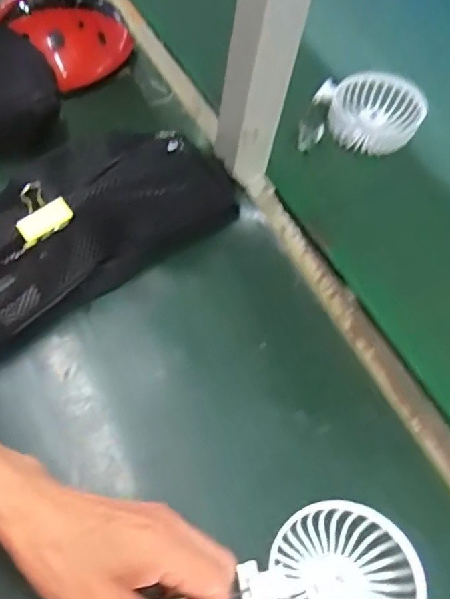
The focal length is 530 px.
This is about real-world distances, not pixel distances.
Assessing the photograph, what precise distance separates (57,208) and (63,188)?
0.022 metres

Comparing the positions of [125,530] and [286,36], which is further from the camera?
[286,36]

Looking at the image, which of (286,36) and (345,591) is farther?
(286,36)

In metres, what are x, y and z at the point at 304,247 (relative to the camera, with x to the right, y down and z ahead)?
(0.066, -0.043, 0.504)

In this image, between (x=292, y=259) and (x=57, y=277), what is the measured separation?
207 mm

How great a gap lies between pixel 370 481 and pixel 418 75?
25.81 inches

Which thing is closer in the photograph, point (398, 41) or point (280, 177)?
point (280, 177)

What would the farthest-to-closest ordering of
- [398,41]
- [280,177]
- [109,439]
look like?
1. [398,41]
2. [280,177]
3. [109,439]

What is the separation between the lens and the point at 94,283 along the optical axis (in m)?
0.437

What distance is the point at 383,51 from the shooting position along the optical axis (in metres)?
0.844

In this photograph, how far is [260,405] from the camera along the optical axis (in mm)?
407

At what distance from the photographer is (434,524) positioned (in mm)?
375

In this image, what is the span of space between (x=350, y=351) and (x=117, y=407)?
7.50 inches

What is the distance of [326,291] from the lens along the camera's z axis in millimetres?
476

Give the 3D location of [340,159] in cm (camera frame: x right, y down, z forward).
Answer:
(10.9, -13.6, 58.0)

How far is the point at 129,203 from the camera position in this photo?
443 mm

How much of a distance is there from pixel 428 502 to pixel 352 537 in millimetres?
71

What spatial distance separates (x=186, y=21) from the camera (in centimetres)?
115.5

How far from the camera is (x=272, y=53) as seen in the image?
43.4 centimetres

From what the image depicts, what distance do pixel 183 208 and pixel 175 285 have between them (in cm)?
6.8

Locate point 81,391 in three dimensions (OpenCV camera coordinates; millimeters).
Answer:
(-114, 73, 397)

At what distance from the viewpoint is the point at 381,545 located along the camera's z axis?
1.142 ft

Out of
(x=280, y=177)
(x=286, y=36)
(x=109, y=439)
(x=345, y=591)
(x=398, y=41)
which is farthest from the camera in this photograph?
(x=398, y=41)
